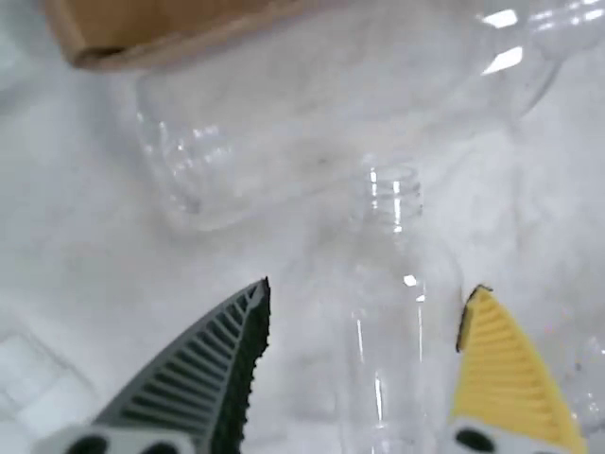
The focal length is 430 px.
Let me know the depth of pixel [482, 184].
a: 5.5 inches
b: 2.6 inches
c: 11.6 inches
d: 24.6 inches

a

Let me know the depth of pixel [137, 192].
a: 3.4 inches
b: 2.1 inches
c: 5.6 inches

c

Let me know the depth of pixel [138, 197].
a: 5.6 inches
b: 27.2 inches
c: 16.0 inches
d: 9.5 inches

a

